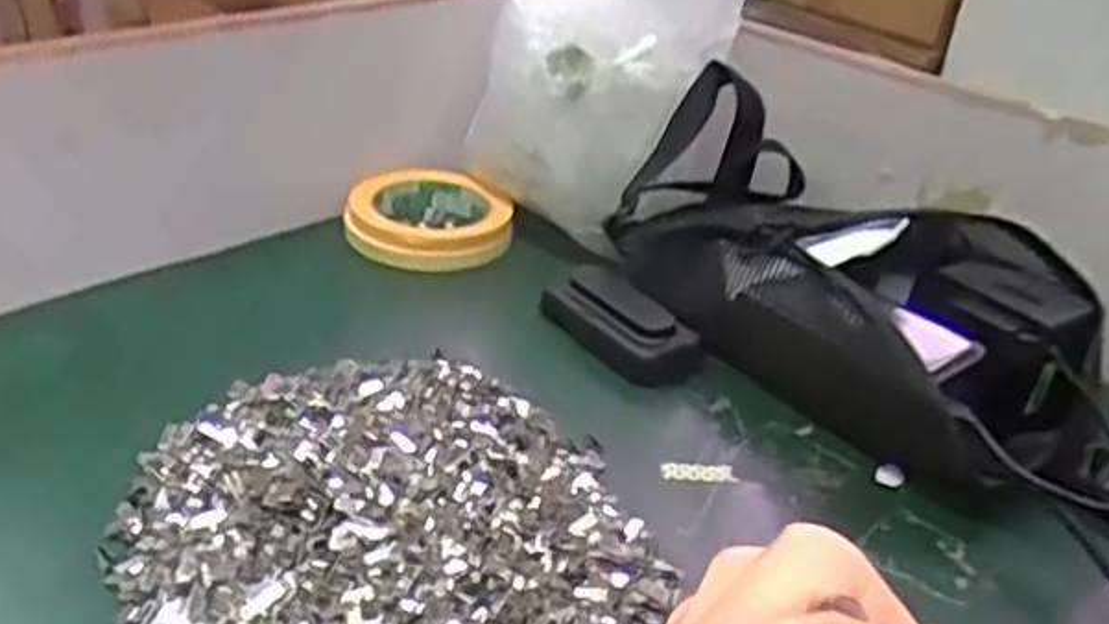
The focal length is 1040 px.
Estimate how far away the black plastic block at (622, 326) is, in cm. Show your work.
Endpoints: (560, 281), (686, 377)
True span ≈ 9.1 cm
Apparent span = √((686 − 560)² + (377 − 281)²) = 158 px
Depth = focal length × true span ÷ apparent span = 1040 × 9.1 ÷ 158 = 59.9 cm
